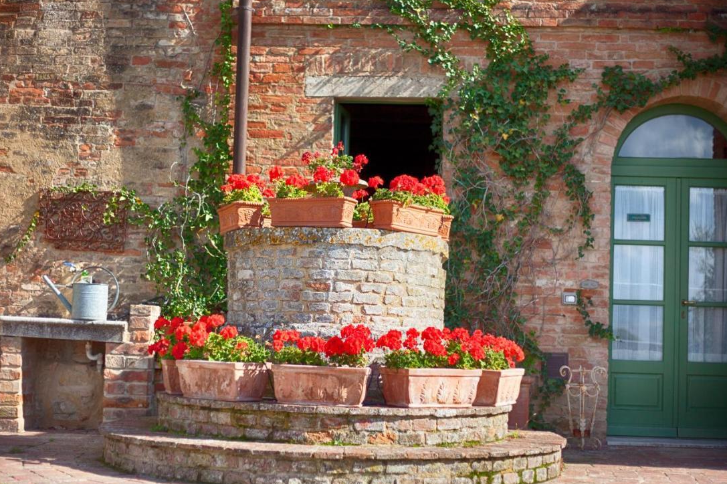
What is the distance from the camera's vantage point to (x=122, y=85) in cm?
872

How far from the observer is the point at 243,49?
8.46m

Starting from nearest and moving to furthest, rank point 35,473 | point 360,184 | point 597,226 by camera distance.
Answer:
1. point 35,473
2. point 360,184
3. point 597,226

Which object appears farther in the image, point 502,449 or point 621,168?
point 621,168

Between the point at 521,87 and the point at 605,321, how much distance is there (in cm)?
219

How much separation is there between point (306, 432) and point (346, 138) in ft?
12.4

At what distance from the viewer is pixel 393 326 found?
6.71 meters

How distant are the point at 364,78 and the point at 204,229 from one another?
201 cm

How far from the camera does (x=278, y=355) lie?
5945 millimetres

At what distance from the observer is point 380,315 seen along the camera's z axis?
6660 mm

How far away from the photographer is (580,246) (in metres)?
8.37

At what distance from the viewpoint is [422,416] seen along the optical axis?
5.89 meters

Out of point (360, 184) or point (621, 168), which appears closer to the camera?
point (360, 184)

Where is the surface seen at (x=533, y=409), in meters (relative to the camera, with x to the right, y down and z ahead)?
(1.47, 1.45, 8.26)

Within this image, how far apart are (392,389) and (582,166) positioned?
3.41 meters

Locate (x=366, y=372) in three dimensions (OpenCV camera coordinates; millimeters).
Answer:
(20, 795, 5812)

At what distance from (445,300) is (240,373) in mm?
2899

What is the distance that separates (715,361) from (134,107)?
574cm

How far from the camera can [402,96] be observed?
8562mm

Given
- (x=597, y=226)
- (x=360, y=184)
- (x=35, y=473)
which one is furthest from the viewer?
(x=597, y=226)

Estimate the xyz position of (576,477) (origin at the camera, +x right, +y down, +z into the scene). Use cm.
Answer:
(141, 156, 635)

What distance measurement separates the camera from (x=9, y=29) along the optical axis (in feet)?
29.2

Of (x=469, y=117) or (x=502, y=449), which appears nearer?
(x=502, y=449)
